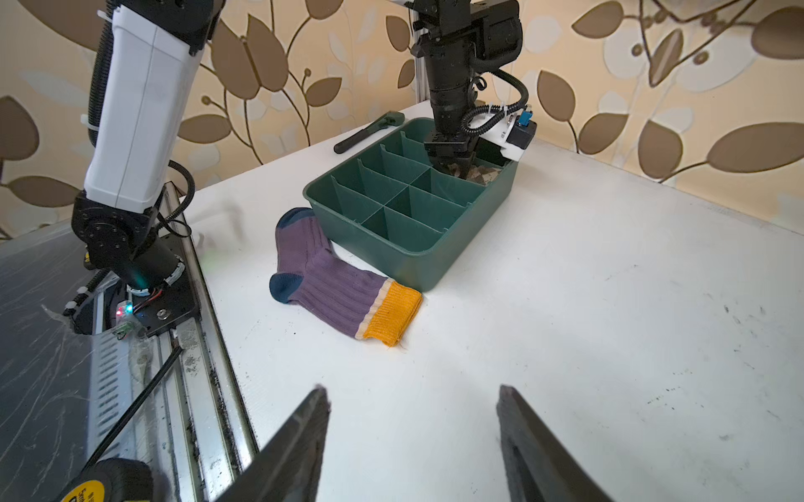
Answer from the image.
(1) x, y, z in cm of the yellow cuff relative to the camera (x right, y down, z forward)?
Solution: [-2.3, 8.0, 34.6]
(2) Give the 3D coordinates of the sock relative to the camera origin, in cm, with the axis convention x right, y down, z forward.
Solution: [-6.0, 7.4, 36.3]
